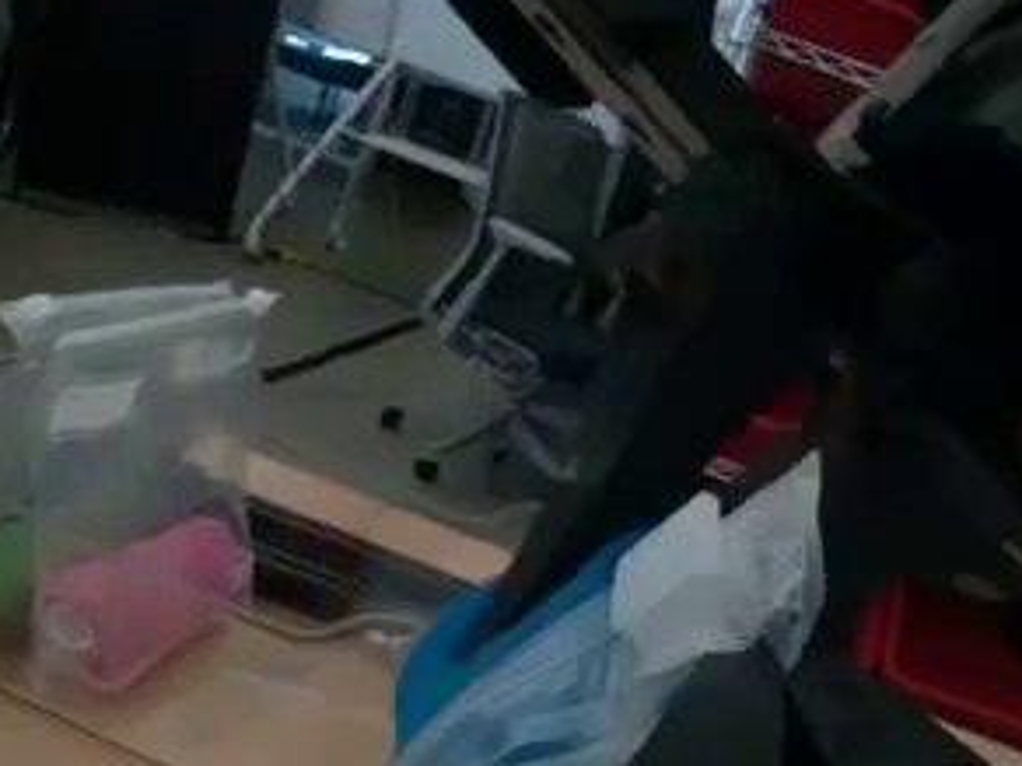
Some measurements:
Prompt: How far should the jaws open to grab the pink roll, in millimetres? Just the number.
Response: 52

Prompt: If I'm looking through this camera, how far away is the pink roll, in millimetres? Just the number.
Response: 476

